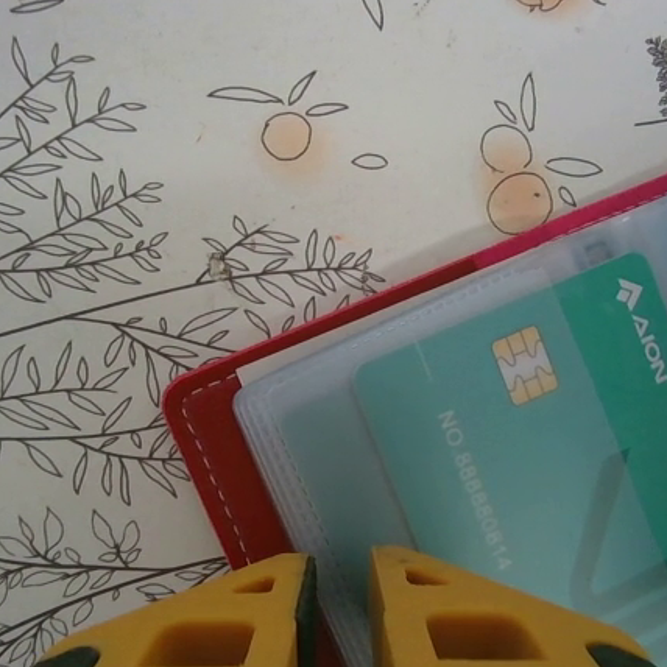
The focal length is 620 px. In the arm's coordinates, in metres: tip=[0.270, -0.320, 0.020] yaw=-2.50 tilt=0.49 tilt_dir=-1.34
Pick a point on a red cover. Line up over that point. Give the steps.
Red cover: at (198, 410)
Going straight down, the gripper lands at: (338, 576)
Error right in the picture ~ -0.021 m
Error up in the picture ~ 0.026 m
Picture right, in the arm's axes = (cos(yaw), sin(yaw)) = (cos(-2.50), sin(-2.50)) = (-0.801, -0.598)
Picture up, in the arm's axes = (-sin(yaw), cos(yaw)) = (0.598, -0.801)
Move = error right * picture right + error up * picture up = -0.021 * (-0.801, -0.598) + 0.026 * (0.598, -0.801) = (0.032, -0.008) m
Goal = tip + move = (0.270, -0.320) + (0.032, -0.008) = (0.302, -0.328) m
Length of the move = sqrt(0.032**2 + (-0.008)**2) = 0.033 m
Lined up before the move (within 0.02 m)? 0.033 >= 0.02, so no
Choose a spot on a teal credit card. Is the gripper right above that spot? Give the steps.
Teal credit card: at (541, 430)
Going straight down, the gripper lands at: (338, 576)
Error right in the picture ~ 0.033 m
Error up in the picture ~ 0.021 m
Picture right, in the arm's axes = (cos(yaw), sin(yaw)) = (cos(-2.50), sin(-2.50)) = (-0.801, -0.598)
Picture up, in the arm's axes = (-sin(yaw), cos(yaw)) = (0.598, -0.801)
Move = error right * picture right + error up * picture up = 0.033 * (-0.801, -0.598) + 0.021 * (0.598, -0.801) = (-0.014, -0.037) m
Goal = tip + move = (0.270, -0.320) + (-0.014, -0.037) = (0.256, -0.357) m
Length of the move = sqrt((-0.014)**2 + (-0.037)**2) = 0.040 m
Lined up (within 0.02 m)? 0.040 >= 0.02, so no
